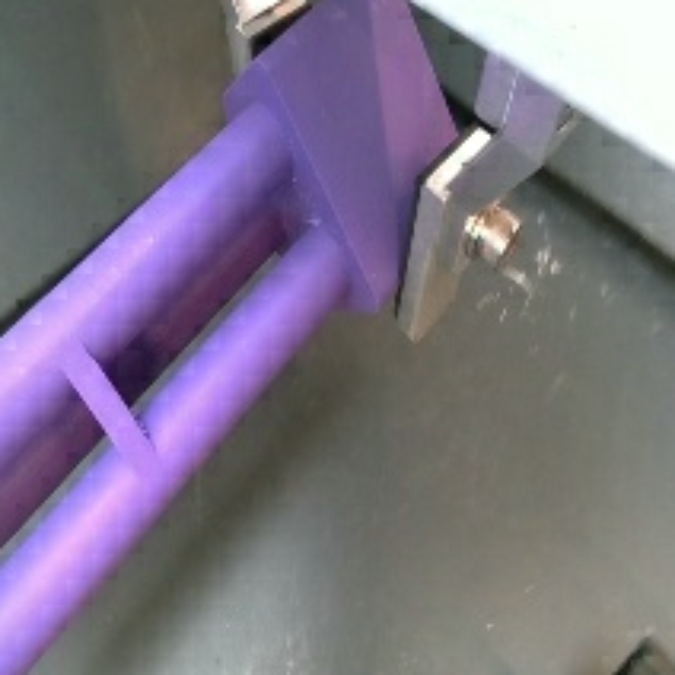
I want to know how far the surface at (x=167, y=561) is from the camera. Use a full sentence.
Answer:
Looking through the camera, the surface at (x=167, y=561) is about 16.0 centimeters away.
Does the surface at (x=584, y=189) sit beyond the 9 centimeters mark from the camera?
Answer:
yes
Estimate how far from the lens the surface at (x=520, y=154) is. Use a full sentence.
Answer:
The distance between the lens and the surface at (x=520, y=154) is 10.5 centimeters.
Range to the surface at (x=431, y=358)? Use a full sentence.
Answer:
In this image, the depth of the surface at (x=431, y=358) is roughly 19.3 centimeters.
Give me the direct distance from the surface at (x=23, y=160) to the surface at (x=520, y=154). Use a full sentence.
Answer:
The distance of the surface at (x=23, y=160) from the surface at (x=520, y=154) is about 17.9 centimeters.
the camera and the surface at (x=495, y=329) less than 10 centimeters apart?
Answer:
no
